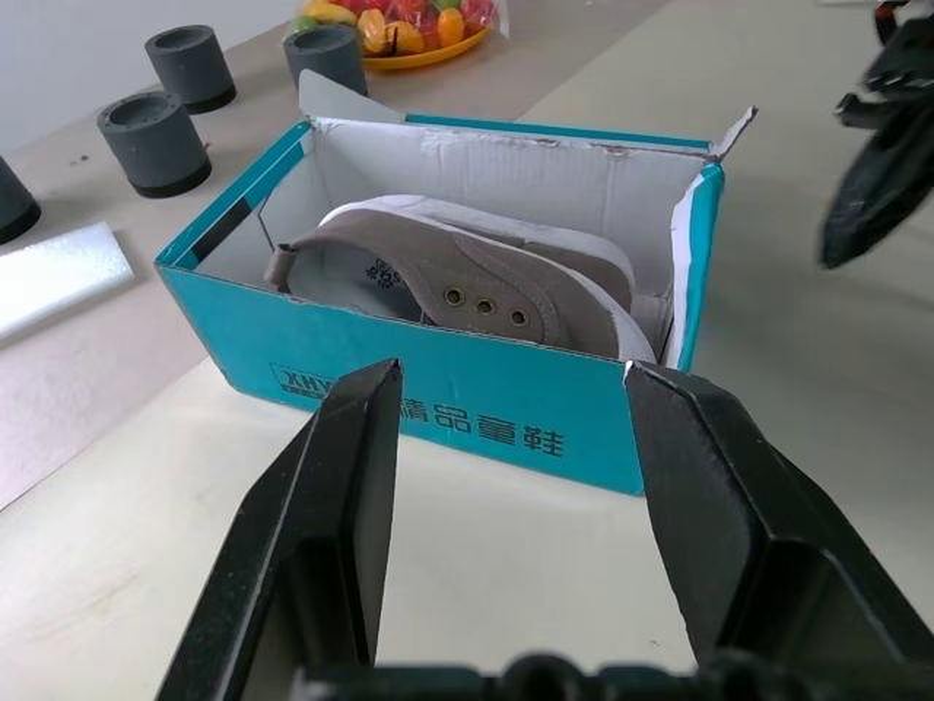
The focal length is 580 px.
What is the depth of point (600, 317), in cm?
21.9
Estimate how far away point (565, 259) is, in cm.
24.7
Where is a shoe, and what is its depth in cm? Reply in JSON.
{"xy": [377, 262], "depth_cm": 25.1}
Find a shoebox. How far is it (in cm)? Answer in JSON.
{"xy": [527, 405], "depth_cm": 21.8}
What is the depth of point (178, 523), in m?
0.259
